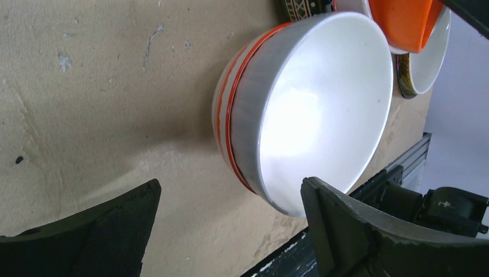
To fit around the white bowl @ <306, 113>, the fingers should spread 4.6 inches.
